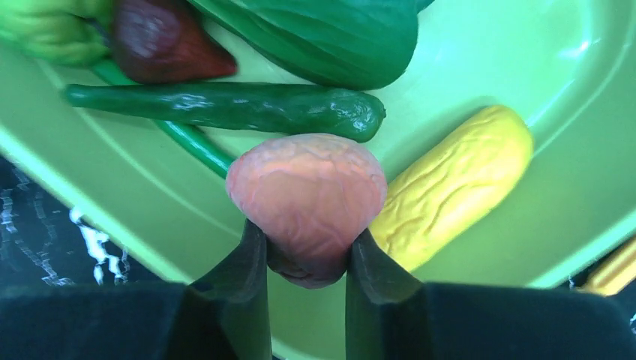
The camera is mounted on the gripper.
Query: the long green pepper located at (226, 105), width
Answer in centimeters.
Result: 2.6 centimeters.
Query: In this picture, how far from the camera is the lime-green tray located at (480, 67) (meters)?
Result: 0.191 meters.
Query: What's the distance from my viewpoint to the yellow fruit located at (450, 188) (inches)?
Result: 6.8 inches.
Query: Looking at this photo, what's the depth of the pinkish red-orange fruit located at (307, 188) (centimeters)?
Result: 10.6 centimeters.
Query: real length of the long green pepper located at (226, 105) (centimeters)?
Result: 16.1 centimeters.
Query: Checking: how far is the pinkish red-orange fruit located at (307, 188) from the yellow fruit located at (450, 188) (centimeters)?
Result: 9.9 centimeters.
